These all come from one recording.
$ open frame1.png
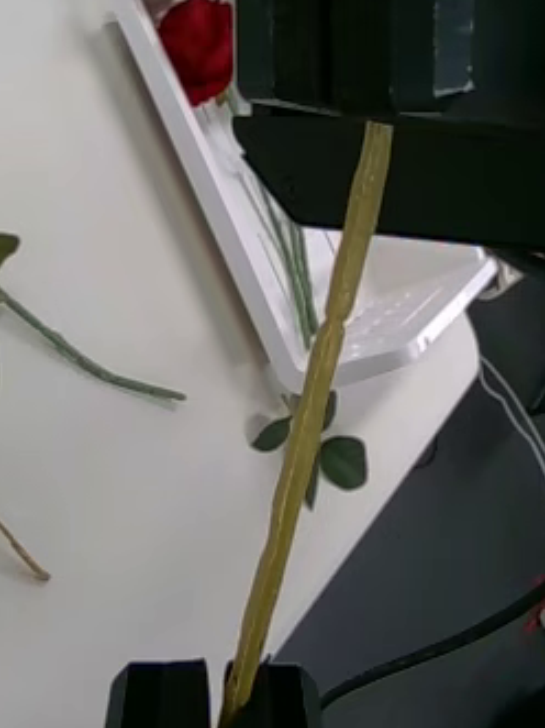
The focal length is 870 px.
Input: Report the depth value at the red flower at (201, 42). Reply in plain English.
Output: The estimated depth of the red flower at (201, 42) from the camera is 65.2 centimeters.
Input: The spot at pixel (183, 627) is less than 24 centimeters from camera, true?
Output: no
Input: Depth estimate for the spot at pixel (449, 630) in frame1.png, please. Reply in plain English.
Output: The camera is separated from the spot at pixel (449, 630) in frame1.png by 235.3 centimeters.
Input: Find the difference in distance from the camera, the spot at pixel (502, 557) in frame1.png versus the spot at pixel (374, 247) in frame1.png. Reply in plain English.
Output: Measured from the camera, the spot at pixel (502, 557) in frame1.png sits behind the spot at pixel (374, 247) in frame1.png by 182.0 centimeters.
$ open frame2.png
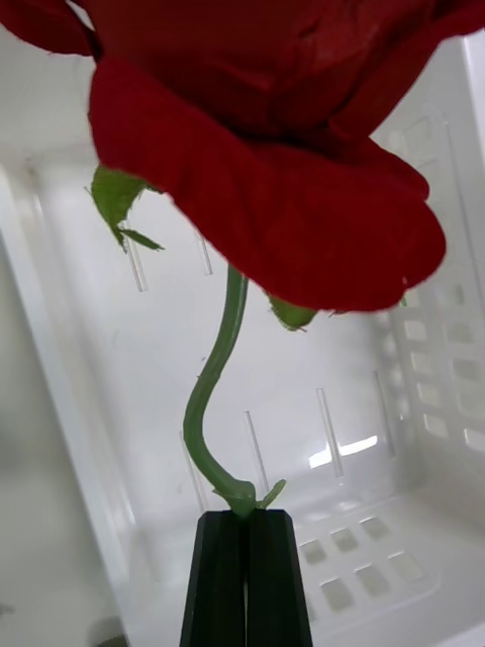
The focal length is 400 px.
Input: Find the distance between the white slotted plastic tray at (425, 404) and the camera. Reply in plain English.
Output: The white slotted plastic tray at (425, 404) lies at roughly 29.7 centimeters from the camera.
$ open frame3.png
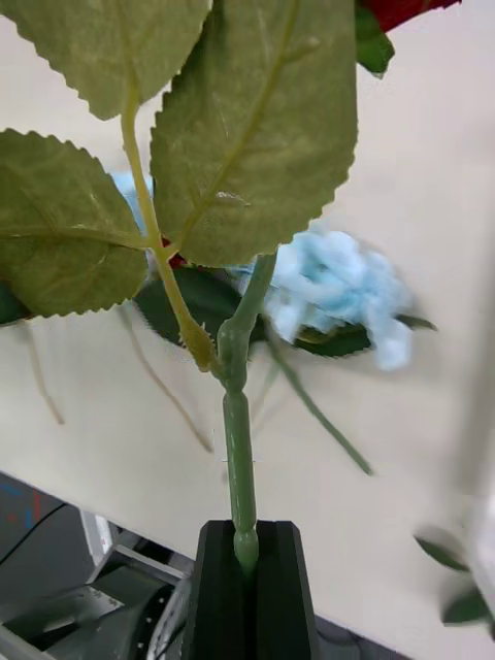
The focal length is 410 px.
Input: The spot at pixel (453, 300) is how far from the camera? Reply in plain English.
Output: From the lens, the spot at pixel (453, 300) is about 31.3 centimeters away.
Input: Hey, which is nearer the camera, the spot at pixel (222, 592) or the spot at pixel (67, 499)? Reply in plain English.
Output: Checking the spot at pixel (222, 592) against the spot at pixel (67, 499), the one with less depth is the spot at pixel (222, 592).
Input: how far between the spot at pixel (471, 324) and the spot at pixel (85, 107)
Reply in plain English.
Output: Between the spot at pixel (471, 324) and the spot at pixel (85, 107), the distance is 44.1 centimeters.
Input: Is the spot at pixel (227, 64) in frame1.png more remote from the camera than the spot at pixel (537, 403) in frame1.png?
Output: no
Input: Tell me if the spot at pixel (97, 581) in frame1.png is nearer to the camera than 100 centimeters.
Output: yes
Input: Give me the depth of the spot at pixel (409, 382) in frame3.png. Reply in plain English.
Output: The camera's distance to the spot at pixel (409, 382) in frame3.png comes out to 33.8 centimeters.
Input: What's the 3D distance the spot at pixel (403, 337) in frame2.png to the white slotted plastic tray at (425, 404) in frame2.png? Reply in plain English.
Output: The straight-line distance between the spot at pixel (403, 337) in frame2.png and the white slotted plastic tray at (425, 404) in frame2.png is 5.3 centimeters.
